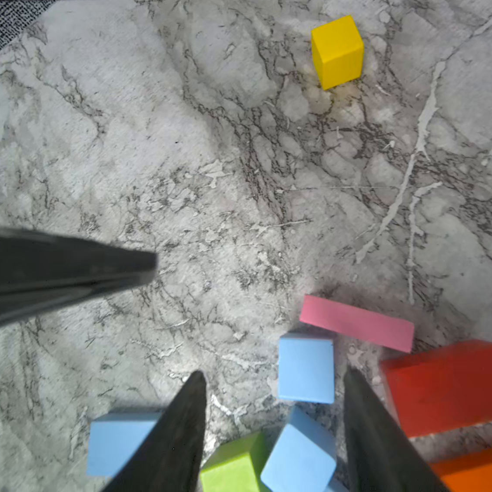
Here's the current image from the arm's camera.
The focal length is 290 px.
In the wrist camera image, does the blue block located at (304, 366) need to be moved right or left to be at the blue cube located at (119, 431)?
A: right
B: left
B
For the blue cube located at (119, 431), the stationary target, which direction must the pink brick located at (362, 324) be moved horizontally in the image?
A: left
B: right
A
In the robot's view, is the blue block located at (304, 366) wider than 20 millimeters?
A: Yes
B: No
A
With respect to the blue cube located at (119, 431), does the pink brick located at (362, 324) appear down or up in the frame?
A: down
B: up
B
